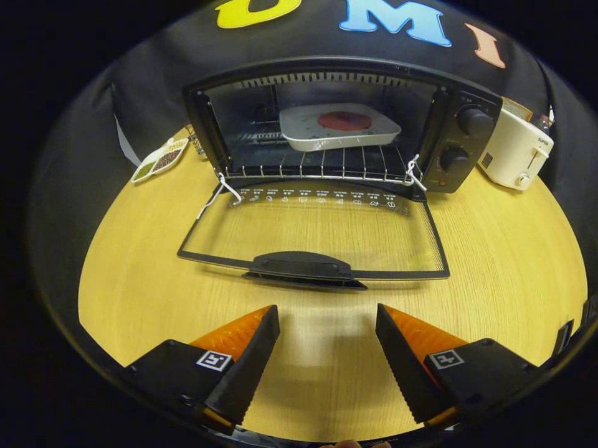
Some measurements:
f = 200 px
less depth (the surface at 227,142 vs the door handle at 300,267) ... the door handle at 300,267
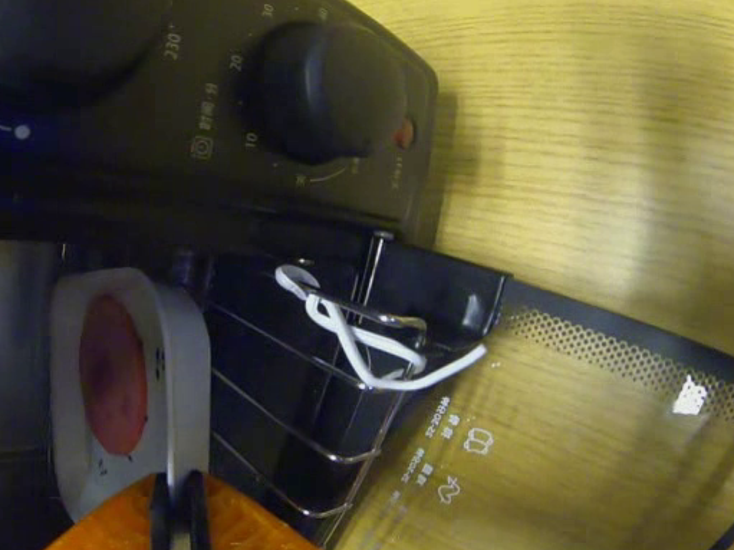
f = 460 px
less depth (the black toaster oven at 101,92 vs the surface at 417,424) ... the black toaster oven at 101,92
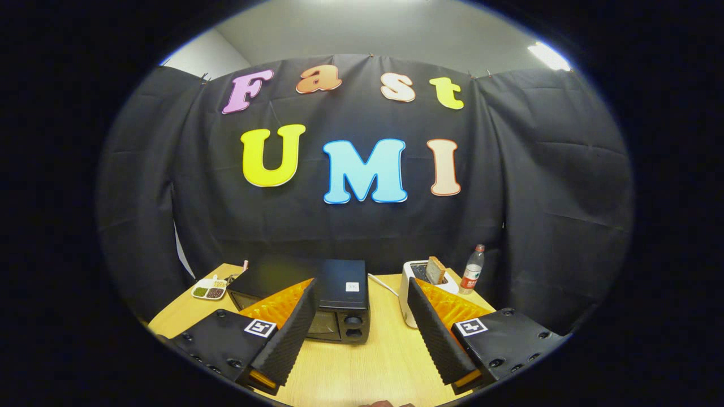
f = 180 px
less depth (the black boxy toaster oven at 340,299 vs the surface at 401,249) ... the black boxy toaster oven at 340,299
